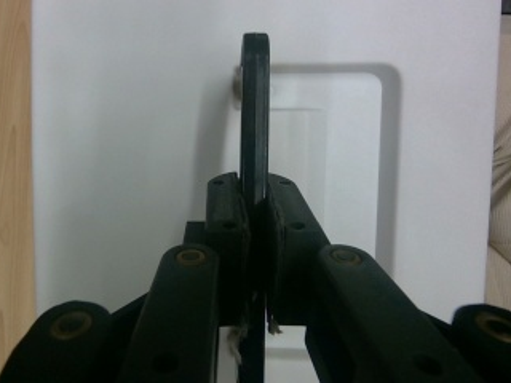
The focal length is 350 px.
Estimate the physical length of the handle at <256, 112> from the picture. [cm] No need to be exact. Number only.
5
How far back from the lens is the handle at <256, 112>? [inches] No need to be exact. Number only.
4
